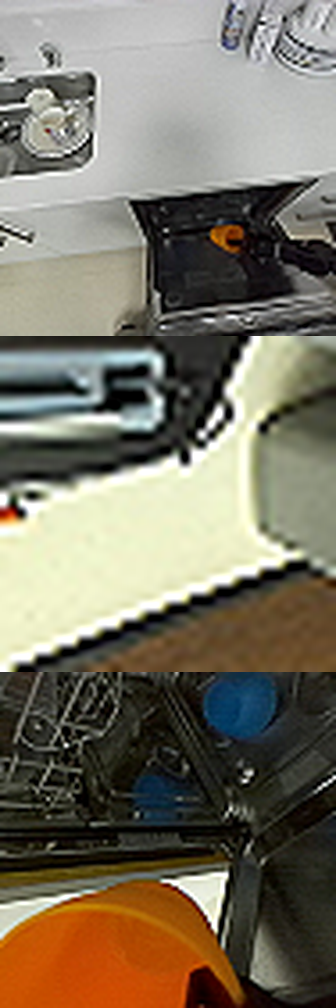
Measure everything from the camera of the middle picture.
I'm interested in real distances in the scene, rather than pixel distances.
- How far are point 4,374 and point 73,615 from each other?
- 597 millimeters.
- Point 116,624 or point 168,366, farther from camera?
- Point 116,624.
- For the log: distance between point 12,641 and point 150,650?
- 226 millimeters.
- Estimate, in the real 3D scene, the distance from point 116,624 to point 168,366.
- 588 millimeters.
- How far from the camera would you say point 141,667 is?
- 1113 millimeters.
